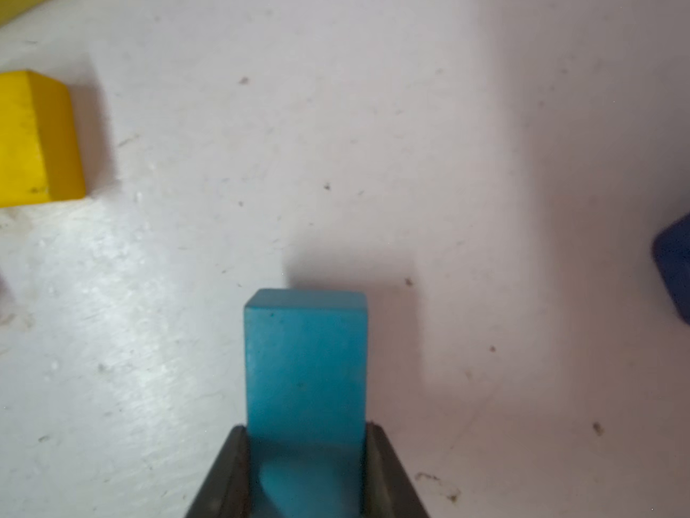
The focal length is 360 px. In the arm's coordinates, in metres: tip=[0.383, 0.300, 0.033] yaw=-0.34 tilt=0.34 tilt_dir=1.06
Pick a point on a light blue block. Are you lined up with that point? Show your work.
Light blue block: pixel (304, 365)
Spot straight below the gripper: (321, 446)
Offset right in the picture: about -0.004 m
Offset up in the picture: about 0.024 m
Picture right, in the arm's axes = (cos(yaw), sin(yaw)) = (cos(-0.34), sin(-0.34)) = (0.943, -0.333)
Picture up, in the arm's axes = (-sin(yaw), cos(yaw)) = (0.333, 0.943)
Move = offset right * picture right + offset up * picture up = -0.004 * (0.943, -0.333) + 0.024 * (0.333, 0.943) = (0.004, 0.024) m
Goal = tip + move = (0.383, 0.300) + (0.004, 0.024) = (0.387, 0.324) m
Distance to move = sqrt(0.004^2 + 0.024^2) = 0.024 m
Lined up (within 0.02 m)? 0.024 >= 0.02, so no
